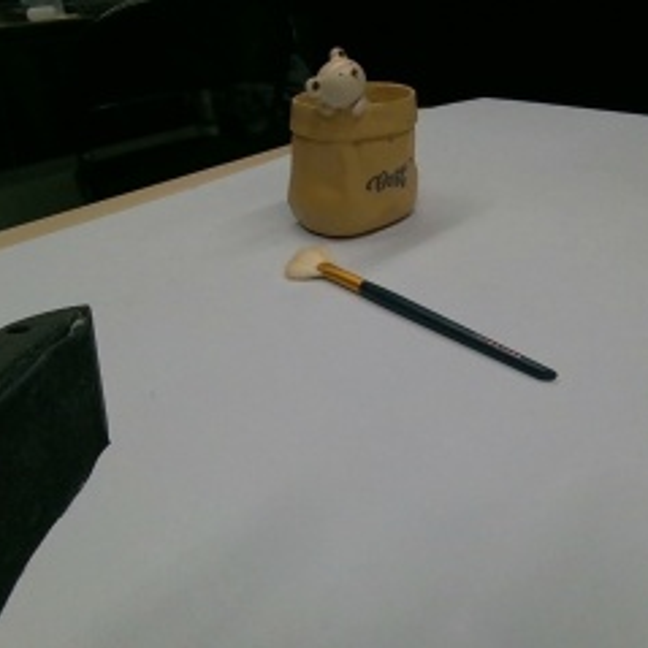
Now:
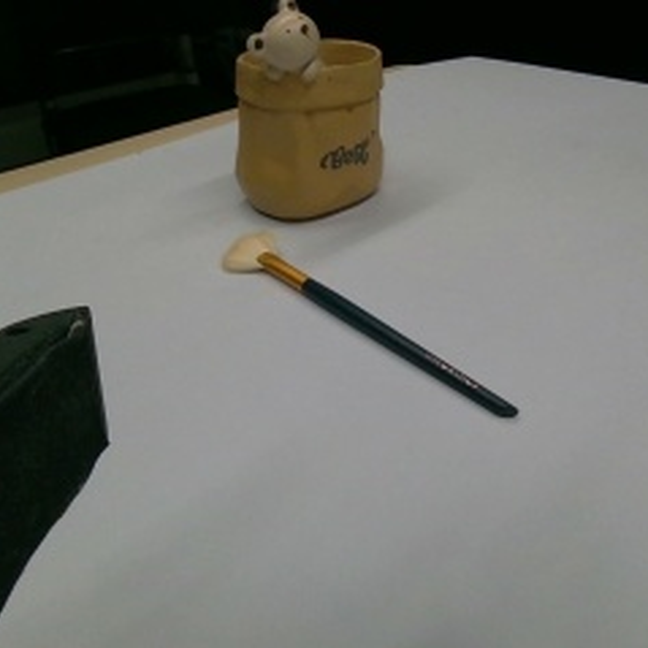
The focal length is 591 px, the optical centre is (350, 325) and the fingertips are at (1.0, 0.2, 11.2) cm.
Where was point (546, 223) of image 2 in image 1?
[565, 232]
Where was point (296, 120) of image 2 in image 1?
[346, 149]
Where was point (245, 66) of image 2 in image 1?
[300, 105]
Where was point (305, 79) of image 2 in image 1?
[354, 114]
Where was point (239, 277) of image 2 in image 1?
[301, 284]
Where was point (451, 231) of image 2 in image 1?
[482, 241]
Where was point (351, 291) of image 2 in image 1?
[402, 290]
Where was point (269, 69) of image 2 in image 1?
[323, 106]
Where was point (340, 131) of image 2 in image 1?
[382, 158]
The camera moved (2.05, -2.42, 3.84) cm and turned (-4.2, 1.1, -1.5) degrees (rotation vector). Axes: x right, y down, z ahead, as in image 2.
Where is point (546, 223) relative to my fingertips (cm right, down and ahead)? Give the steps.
Match in image 1: (565, 232)
Lens distortion: small
Without the rotation = (565, 232) rotated by (4.2, -1.1, 1.5) degrees = (558, 193)
Disparity in y = 193 - 223 = -30 px
Pixels from centre = 193 - 325 = -132 px
Depth = (focal length * move down - pixels from centre * move ahead) / disparity = (591 * (-2.42) - (-132) * 3.84) / (-30) = (-1430.22 - (-506.88)) / (-30) = -923.34 / (-30) = 30.8 cm
Right of the camera = (x - centre x) * depth / focal length = (546 - 350) * 30.8 / 591 = 10.2 cm
Down from the camera = (y - centre y) * depth / focal length = (223 - 325) * 30.8 / 591 = -5.3 cm
From the fingertips = (right, down, depth) - fingertips = (10.2, -5.3, 30.8) - (1.0, 0.2, 11.2) = (9.2, -5.5, 19.6) cm
Is that point where the fingertips would close? no
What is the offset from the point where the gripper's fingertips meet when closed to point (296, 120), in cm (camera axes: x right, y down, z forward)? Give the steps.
Match in image 1: (346, 149)
Lens distortion: small
Without the rotation = (346, 149) rotated by (4.2, -1.1, 1.5) degrees = (340, 100)
Disparity in x = 340 - 296 = 44 px
Pixels from centre = 340 - 350 = -10 px
Depth = (focal length * move right - pixels from centre * move ahead) / disparity = (591 * 2.05 - (-10) * 3.84) / 44 = (1211.55 - (-38.4)) / 44 = 1249.95 / 44 = 28.4 cm
Right of the camera = (x - centre x) * depth / focal length = (296 - 350) * 28.4 / 591 = -2.6 cm
Down from the camera = (y - centre y) * depth / focal length = (120 - 325) * 28.4 / 591 = -9.9 cm
From the fingertips = (right, down, depth) - fingertips = (-2.6, -9.9, 28.4) - (1.0, 0.2, 11.2) = (-3.6, -10.1, 17.2) cm
Is that point where the fingertips would close? no
